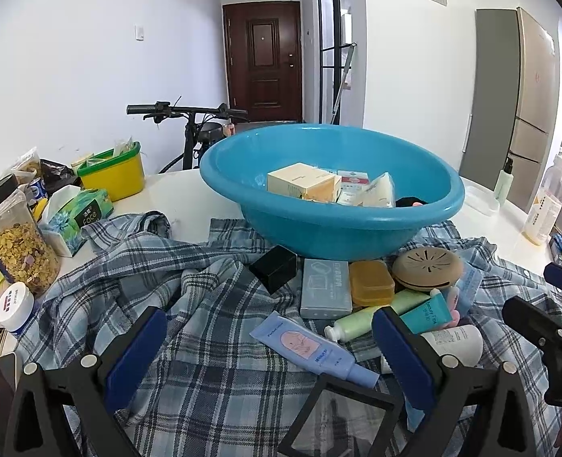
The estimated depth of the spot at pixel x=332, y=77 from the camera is 241.2 centimeters.
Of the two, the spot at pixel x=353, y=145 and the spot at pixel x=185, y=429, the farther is the spot at pixel x=353, y=145.
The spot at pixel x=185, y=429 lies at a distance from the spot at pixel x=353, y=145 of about 47.6 centimeters.
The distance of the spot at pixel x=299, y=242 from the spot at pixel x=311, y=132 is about 27.7 centimeters.
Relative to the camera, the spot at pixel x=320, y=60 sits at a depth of 260.1 centimeters.
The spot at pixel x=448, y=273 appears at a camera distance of 20.2 centimeters.
